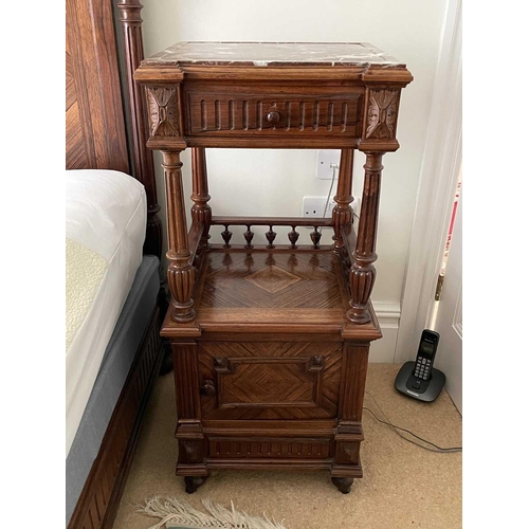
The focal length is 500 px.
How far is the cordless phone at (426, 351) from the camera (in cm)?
145.9
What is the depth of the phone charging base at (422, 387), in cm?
146.1
